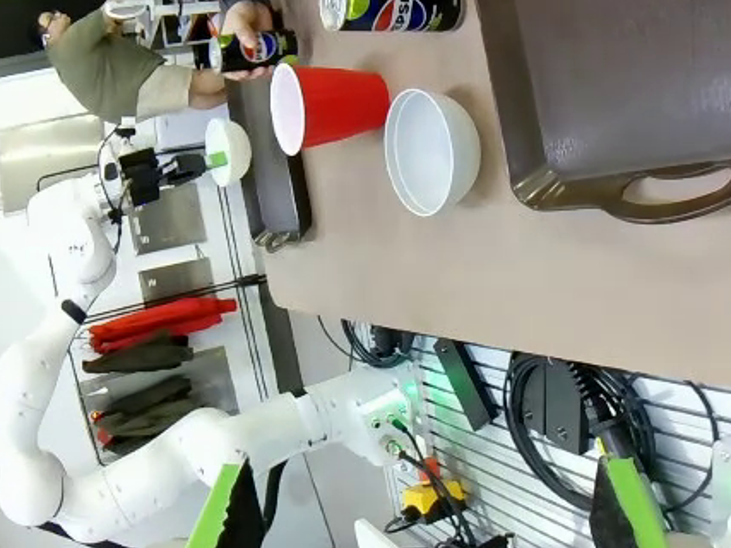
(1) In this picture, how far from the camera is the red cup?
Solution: Approximately 619 mm.
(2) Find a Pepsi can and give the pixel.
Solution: [394, 0]
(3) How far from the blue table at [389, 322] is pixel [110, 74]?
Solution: I can't tell, because I don't see any blue table.
